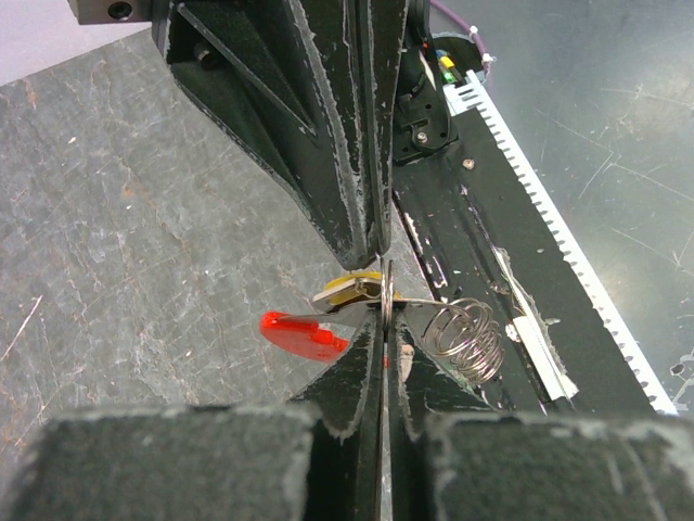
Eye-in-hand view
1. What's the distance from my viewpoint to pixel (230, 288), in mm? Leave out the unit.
456
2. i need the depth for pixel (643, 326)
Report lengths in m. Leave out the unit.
0.347
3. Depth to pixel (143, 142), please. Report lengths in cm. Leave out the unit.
56.3
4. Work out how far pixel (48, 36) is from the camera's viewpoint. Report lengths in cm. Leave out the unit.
66.5
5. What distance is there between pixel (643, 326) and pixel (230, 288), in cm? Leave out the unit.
36.0
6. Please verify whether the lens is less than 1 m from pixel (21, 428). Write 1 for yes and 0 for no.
1
